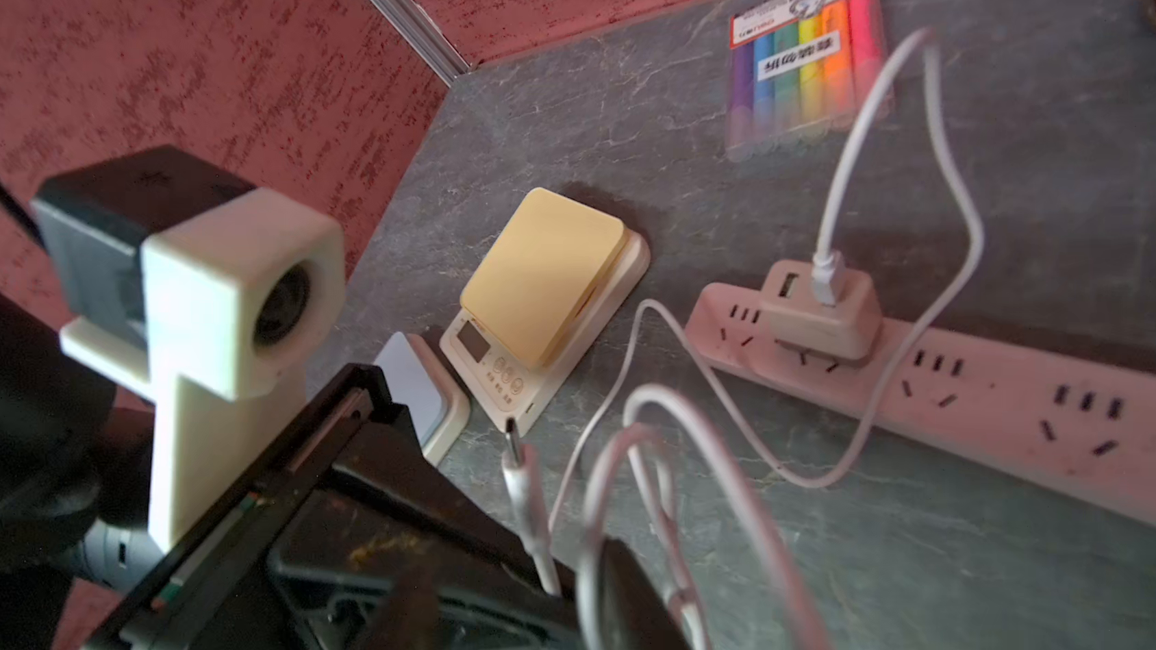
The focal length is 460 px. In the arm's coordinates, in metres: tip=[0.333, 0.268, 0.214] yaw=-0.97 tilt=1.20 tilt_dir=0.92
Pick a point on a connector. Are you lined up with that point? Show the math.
Connector: pixel (837, 330)
Spot straight below the gripper: (775, 628)
Offset right in the image ≈ 0.071 m
Offset up in the image ≈ 0.096 m
Image right, in the arm's axes = (cos(yaw), sin(yaw)) = (cos(-0.97), sin(-0.97)) = (0.565, -0.825)
Image up, in the arm's axes = (-sin(yaw), cos(yaw)) = (0.825, 0.565)
Move = offset right × image right + offset up × image up = 0.071 × (0.565, -0.825) + 0.096 × (0.825, 0.565) = (0.119, -0.004) m
Goal = tip + move = (0.333, 0.268) + (0.119, -0.004) = (0.452, 0.264) m
Distance to move = √(0.119² + (-0.004)²) = 0.119 m
Lined up (within 0.02 m)? 0.119 ≥ 0.02, so no
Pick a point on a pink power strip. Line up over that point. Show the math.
Pink power strip: pixel (974, 401)
Spot straight below the gripper: (775, 628)
Offset right in the image ≈ 0.105 m
Offset up in the image ≈ 0.070 m
Image right, in the arm's axes = (cos(yaw), sin(yaw)) = (cos(-0.97), sin(-0.97)) = (0.565, -0.825)
Image up, in the arm's axes = (-sin(yaw), cos(yaw)) = (0.825, 0.565)
Move = offset right × image right + offset up × image up = 0.105 × (0.565, -0.825) + 0.070 × (0.825, 0.565) = (0.117, -0.047) m
Goal = tip + move = (0.333, 0.268) + (0.117, -0.047) = (0.450, 0.221) m
Distance to move = √(0.117² + (-0.047)²) = 0.126 m
Lined up already (within 0.02 m)? 0.126 ≥ 0.02, so no
